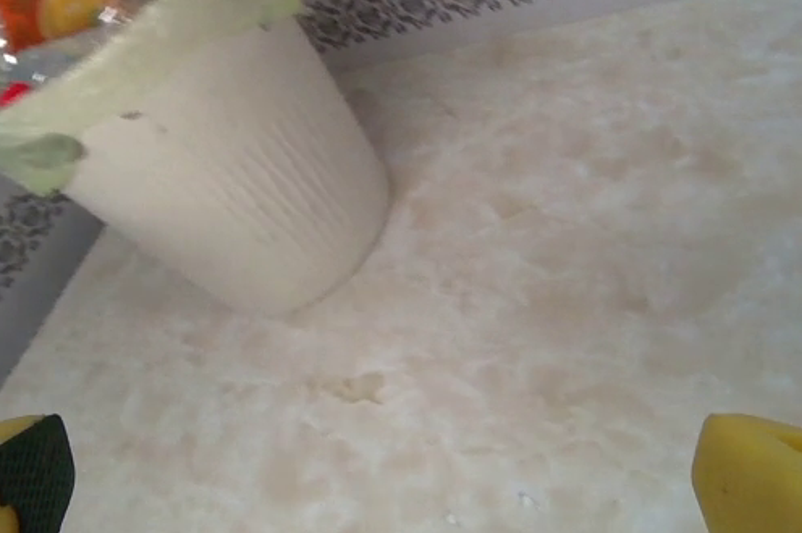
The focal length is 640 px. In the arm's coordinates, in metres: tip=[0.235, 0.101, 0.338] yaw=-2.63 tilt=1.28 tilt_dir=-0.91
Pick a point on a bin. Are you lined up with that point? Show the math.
Bin: pixel (241, 193)
Spot straight below the gripper: below the image
Offset right in the image ~ -0.206 m
Offset up in the image ~ 0.317 m
Image right, in the arm's axes = (cos(yaw), sin(yaw)) = (cos(-2.63), sin(-2.63)) = (-0.872, -0.490)
Image up, in the arm's axes = (-sin(yaw), cos(yaw)) = (0.490, -0.872)
Move = offset right * image right + offset up * image up = -0.206 * (-0.872, -0.490) + 0.317 * (0.490, -0.872) = (0.335, -0.175) m
Target = tip + move = (0.235, 0.101) + (0.335, -0.175) = (0.570, -0.074) m
Length of the move = sqrt(0.335**2 + (-0.175)**2) = 0.378 m
Lined up (within 0.02 m)? 0.378 >= 0.02, so no
